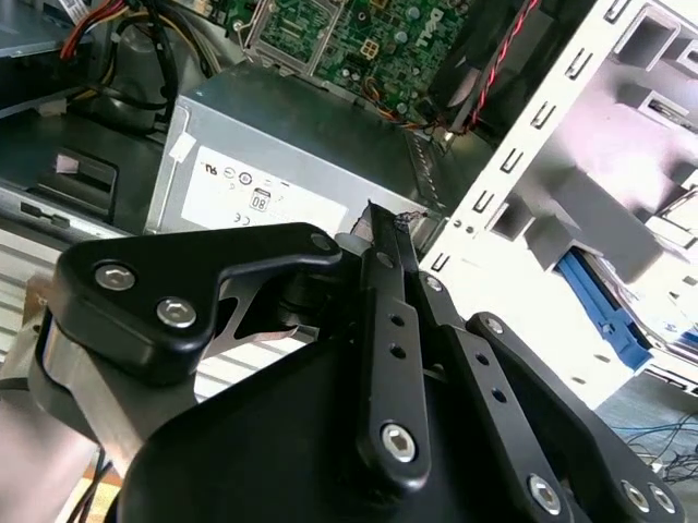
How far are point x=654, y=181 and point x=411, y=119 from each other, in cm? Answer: Approximately 21.7 cm
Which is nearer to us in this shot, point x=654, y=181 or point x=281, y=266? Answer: Point x=281, y=266
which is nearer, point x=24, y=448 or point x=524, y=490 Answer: Point x=524, y=490
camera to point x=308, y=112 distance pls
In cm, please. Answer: Approximately 26.2 cm
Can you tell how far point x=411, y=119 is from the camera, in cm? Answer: Approximately 33.1 cm
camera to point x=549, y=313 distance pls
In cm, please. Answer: Approximately 45.0 cm
